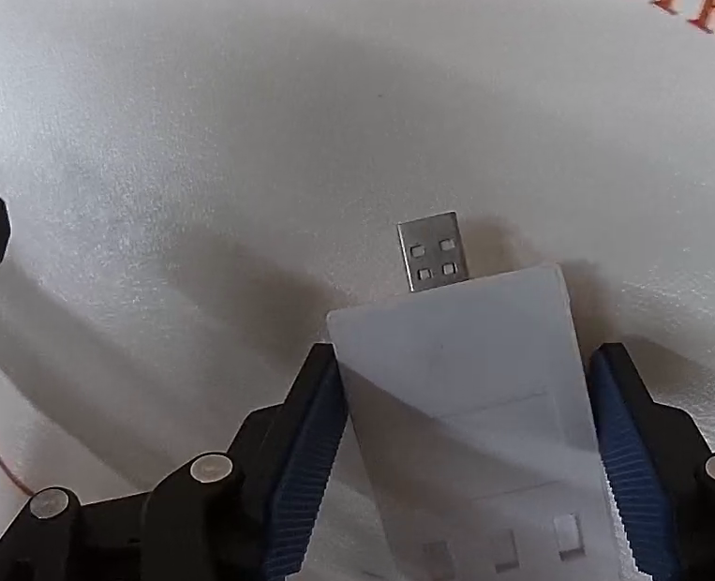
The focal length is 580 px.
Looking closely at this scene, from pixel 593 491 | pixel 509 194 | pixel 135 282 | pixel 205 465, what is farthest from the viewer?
pixel 135 282

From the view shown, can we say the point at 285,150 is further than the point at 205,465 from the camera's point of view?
Yes

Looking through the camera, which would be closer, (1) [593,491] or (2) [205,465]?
(2) [205,465]

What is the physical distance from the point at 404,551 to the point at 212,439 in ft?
0.19

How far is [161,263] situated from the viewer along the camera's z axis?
149mm

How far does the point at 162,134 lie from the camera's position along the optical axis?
149 millimetres

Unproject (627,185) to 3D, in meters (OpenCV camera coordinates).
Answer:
(0.061, -0.023, 0.119)

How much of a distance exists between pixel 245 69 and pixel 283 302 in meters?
0.06

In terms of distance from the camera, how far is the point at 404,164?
5.19 inches

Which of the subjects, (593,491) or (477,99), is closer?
(593,491)

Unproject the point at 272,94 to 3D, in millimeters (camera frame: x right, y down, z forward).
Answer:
(-23, -49, 140)

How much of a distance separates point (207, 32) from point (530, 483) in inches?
5.43

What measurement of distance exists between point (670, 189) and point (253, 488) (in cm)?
10.7

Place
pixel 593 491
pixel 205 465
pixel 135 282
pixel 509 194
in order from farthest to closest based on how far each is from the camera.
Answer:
pixel 135 282
pixel 509 194
pixel 593 491
pixel 205 465

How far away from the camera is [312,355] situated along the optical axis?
0.12 meters

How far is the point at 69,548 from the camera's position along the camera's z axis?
0.07 meters

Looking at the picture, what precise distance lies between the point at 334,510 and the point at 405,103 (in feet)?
0.33

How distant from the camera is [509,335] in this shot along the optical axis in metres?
0.10

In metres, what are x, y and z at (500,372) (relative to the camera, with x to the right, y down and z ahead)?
(0.026, 0.016, 0.105)

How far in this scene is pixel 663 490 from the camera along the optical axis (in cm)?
6.8

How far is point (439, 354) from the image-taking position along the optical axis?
4.23 inches

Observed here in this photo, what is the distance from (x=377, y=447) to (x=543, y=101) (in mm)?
85

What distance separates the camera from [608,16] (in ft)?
0.39
